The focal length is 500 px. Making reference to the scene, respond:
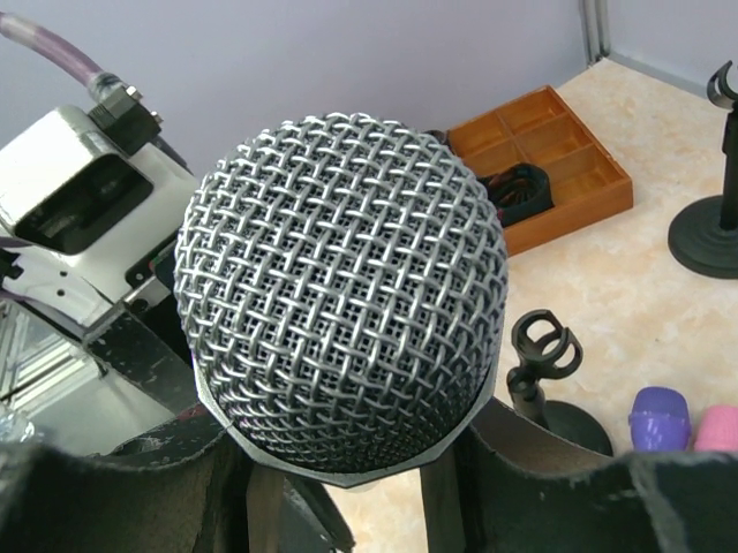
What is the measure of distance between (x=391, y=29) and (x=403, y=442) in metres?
0.77

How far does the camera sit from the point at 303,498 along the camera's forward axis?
17.1 cm

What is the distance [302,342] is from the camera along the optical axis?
0.221 feet

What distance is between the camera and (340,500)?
0.55 m

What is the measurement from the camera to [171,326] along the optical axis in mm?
213

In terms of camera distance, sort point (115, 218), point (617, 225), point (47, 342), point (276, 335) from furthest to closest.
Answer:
1. point (47, 342)
2. point (617, 225)
3. point (115, 218)
4. point (276, 335)

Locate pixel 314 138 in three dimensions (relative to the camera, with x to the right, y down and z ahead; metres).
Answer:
(-0.009, -0.022, 0.079)

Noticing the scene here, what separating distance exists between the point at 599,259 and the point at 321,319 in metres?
0.60

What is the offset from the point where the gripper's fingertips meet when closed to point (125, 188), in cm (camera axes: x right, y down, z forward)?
(-8.5, -5.4, 3.3)

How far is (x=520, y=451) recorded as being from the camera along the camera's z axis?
72 mm

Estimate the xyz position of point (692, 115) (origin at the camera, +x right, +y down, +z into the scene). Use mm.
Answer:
(445, -221, 680)

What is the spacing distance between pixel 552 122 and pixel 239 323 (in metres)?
0.74

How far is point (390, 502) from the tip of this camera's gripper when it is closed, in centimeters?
43.3

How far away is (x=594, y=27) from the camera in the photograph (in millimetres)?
838

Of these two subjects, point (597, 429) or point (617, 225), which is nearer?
point (597, 429)

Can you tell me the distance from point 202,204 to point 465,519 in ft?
0.21

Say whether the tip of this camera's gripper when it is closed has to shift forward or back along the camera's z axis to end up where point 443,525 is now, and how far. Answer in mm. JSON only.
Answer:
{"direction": "back", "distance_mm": 53}

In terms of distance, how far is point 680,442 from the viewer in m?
0.40

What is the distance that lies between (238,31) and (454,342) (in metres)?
0.71

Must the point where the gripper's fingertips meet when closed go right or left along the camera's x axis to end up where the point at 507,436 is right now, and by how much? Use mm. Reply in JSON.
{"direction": "right", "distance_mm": 26}

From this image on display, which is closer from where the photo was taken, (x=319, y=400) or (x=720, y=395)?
(x=319, y=400)

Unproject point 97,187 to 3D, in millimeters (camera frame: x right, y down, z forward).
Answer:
(-93, -31, 171)

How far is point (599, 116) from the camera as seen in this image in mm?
752

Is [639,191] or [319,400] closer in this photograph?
[319,400]

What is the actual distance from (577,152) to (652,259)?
0.18m

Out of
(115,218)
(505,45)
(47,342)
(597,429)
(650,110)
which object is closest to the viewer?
(115,218)

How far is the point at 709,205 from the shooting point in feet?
1.84
